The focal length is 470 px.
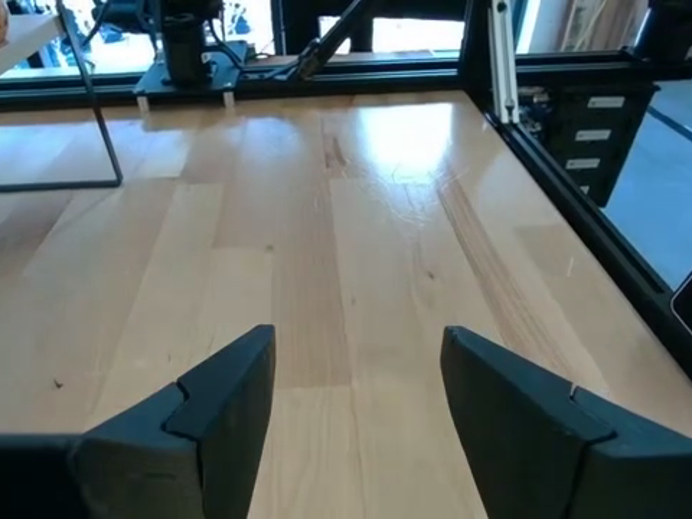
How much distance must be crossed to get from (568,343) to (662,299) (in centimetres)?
7.5

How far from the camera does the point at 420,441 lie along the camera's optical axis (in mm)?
235

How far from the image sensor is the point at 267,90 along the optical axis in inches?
22.99

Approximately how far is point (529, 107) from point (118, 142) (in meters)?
0.518

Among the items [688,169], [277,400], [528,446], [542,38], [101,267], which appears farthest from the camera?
[542,38]

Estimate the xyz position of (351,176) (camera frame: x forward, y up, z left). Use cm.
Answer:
(44.0, 7.7, -0.4)

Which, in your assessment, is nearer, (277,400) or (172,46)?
(277,400)

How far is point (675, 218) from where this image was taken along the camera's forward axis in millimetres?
1874

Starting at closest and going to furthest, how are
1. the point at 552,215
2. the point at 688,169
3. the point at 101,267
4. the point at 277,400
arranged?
the point at 277,400 → the point at 101,267 → the point at 552,215 → the point at 688,169

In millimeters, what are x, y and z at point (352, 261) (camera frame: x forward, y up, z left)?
(343, -2, -4)

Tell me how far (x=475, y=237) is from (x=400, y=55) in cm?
39.2

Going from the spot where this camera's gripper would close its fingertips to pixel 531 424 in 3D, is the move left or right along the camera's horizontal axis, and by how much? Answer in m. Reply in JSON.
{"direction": "right", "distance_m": 0.025}

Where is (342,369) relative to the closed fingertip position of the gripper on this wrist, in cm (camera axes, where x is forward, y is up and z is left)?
(15.9, -4.3, 0.5)

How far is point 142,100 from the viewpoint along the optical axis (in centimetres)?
55.5

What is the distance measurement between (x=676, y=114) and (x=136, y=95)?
3022 millimetres

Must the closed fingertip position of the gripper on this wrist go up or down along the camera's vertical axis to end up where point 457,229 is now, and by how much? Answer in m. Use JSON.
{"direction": "up", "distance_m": 0.043}

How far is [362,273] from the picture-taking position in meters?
0.333

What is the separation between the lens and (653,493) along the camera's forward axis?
49mm

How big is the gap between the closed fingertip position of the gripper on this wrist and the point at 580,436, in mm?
56

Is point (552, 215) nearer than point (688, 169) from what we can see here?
Yes

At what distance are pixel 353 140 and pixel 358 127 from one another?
3.4cm

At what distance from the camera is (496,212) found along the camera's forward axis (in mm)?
396

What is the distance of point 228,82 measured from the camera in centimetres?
56.9

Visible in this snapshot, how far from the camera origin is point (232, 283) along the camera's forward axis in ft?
1.061

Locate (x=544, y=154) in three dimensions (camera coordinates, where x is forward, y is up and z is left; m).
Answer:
(0.464, 0.101, -0.190)

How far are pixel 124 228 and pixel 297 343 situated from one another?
0.638 ft

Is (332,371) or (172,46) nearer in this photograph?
(332,371)
